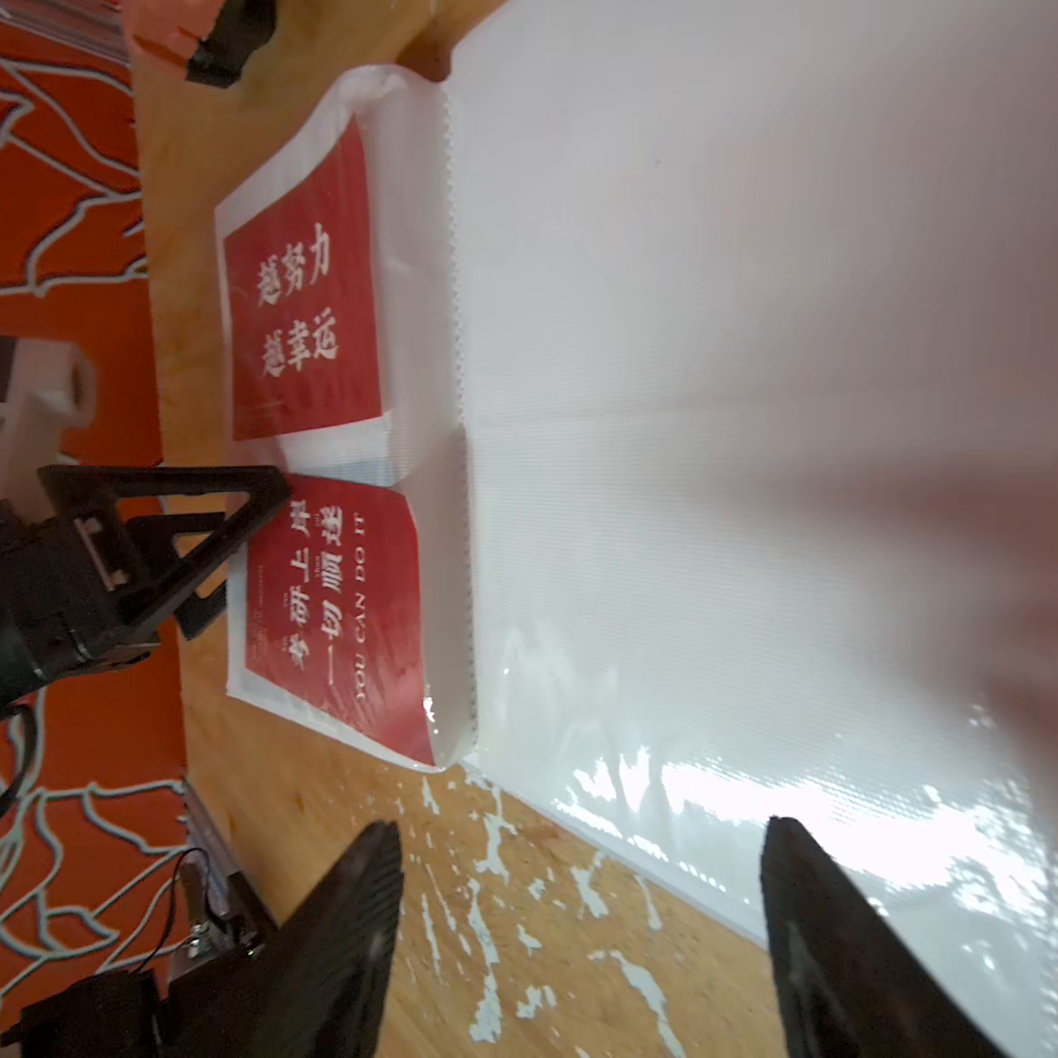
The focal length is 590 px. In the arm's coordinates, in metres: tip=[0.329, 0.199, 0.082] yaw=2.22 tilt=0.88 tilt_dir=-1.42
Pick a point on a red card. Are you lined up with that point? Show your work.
Red card: at (334, 560)
Where the gripper would land if lowered straight down: (792, 735)
Error right in the image ≈ -0.193 m
Error up in the image ≈ 0.020 m
Image right, in the arm's axes = (cos(yaw), sin(yaw)) = (cos(2.22), sin(2.22)) = (-0.605, 0.797)
Image up, in the arm's axes = (-sin(yaw), cos(yaw)) = (-0.797, -0.605)
Move = error right * image right + error up * image up = -0.193 * (-0.605, 0.797) + 0.020 * (-0.797, -0.605) = (0.101, -0.166) m
Goal = tip + move = (0.329, 0.199) + (0.101, -0.166) = (0.430, 0.033) m
Length of the move = sqrt(0.101^2 + (-0.166)^2) = 0.194 m
Lined up (within 0.02 m)? 0.194 >= 0.02, so no
